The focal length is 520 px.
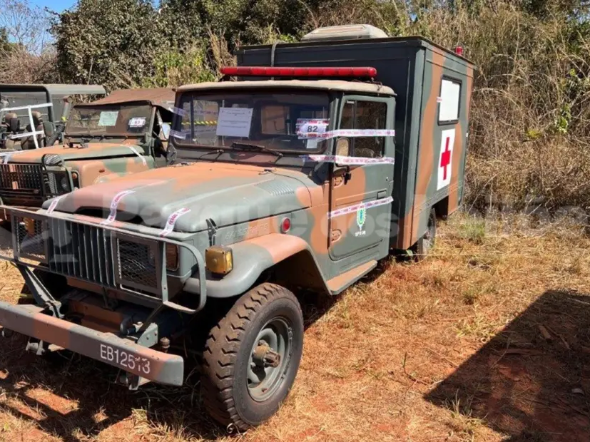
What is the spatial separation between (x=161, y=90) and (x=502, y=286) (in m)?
5.46

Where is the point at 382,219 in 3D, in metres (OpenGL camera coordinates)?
(0.78, 0.01, -4.65)

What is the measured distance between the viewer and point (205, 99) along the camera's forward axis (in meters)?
4.04

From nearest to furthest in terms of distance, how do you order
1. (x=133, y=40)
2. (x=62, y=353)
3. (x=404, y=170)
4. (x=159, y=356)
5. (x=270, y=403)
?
(x=159, y=356), (x=270, y=403), (x=62, y=353), (x=404, y=170), (x=133, y=40)

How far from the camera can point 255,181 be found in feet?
11.2

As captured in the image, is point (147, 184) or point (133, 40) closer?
point (147, 184)

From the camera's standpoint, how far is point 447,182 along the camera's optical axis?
6233 mm

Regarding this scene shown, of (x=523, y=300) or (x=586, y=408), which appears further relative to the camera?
(x=523, y=300)

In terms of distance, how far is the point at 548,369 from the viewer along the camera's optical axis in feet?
12.5

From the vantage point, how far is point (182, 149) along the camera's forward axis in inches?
164

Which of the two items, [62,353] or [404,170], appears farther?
[404,170]

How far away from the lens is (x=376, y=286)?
5150 mm

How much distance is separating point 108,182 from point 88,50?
1209cm

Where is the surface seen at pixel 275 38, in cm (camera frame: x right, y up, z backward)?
(-48, 440, -1256)

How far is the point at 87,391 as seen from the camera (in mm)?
3396

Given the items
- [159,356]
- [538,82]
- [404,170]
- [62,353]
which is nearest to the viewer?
[159,356]

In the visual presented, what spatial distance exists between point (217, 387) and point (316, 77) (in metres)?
2.77

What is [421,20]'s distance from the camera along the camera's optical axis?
10350mm

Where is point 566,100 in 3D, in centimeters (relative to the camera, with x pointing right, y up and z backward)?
(458, 204, -884)

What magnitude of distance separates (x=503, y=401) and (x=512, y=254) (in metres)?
3.05

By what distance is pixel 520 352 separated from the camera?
4.03 m

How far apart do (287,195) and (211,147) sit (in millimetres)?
956

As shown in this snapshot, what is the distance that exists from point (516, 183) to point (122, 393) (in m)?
6.86
